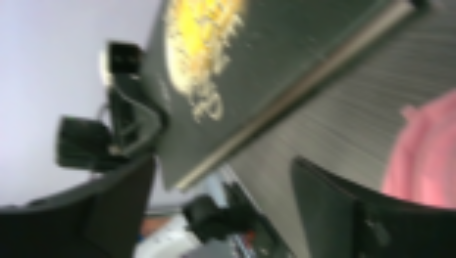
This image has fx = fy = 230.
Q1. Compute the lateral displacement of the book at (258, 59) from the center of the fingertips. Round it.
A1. right by 0.02 metres

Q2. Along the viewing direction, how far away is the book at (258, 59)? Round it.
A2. 0.11 metres

